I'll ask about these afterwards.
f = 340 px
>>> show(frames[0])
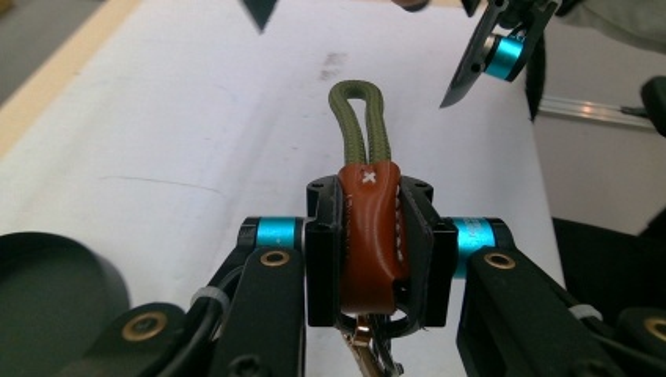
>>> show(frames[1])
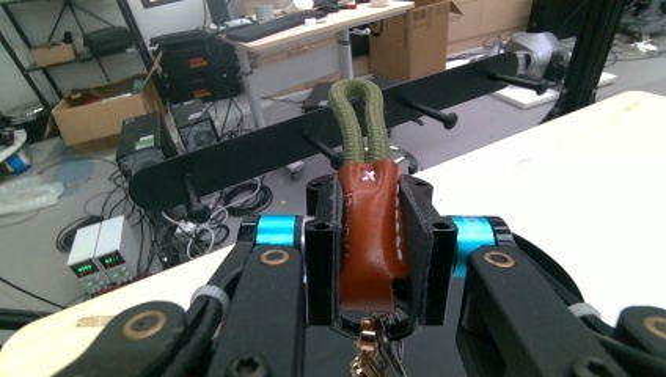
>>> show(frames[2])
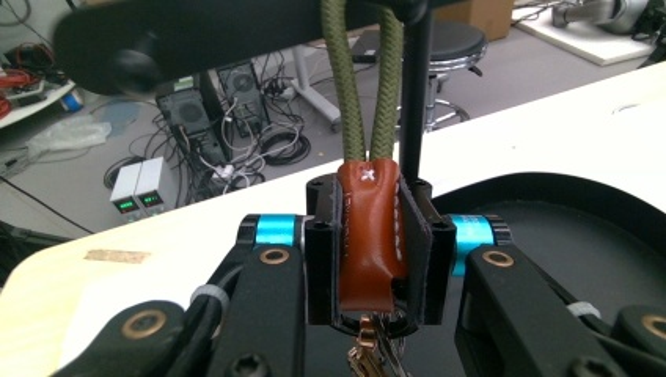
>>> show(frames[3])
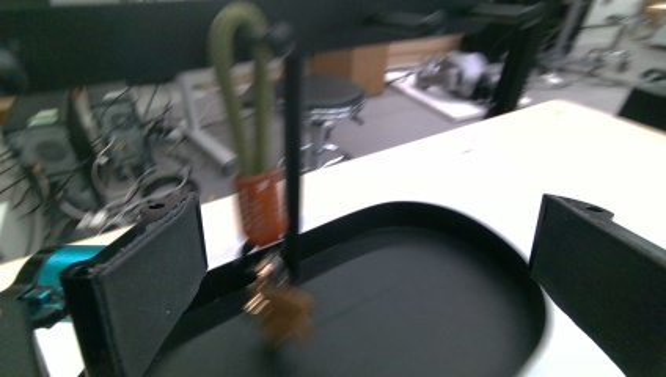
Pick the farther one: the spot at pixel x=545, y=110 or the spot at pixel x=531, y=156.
the spot at pixel x=545, y=110

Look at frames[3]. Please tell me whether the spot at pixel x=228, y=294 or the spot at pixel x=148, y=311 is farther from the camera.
the spot at pixel x=228, y=294

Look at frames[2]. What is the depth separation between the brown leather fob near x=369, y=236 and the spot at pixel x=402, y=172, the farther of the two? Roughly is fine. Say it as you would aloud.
four inches

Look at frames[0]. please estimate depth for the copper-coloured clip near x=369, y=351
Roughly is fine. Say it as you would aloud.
four inches

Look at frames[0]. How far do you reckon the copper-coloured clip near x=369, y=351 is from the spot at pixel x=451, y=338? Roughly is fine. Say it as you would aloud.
seven inches

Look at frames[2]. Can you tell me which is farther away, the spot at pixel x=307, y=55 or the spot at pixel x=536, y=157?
the spot at pixel x=307, y=55

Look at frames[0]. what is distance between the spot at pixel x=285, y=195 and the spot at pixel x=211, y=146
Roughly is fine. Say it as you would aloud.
four inches

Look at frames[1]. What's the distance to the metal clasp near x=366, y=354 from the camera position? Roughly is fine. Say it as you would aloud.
three inches

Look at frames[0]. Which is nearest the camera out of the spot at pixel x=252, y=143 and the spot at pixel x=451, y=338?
the spot at pixel x=451, y=338

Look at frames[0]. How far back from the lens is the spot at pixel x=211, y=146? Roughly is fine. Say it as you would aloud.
thirteen inches

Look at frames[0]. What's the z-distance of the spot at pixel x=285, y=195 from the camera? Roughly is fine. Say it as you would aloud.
twelve inches

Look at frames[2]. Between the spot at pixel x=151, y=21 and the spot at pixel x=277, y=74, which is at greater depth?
the spot at pixel x=277, y=74

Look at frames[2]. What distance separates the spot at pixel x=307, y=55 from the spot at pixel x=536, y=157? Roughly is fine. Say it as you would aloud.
eighty-eight inches

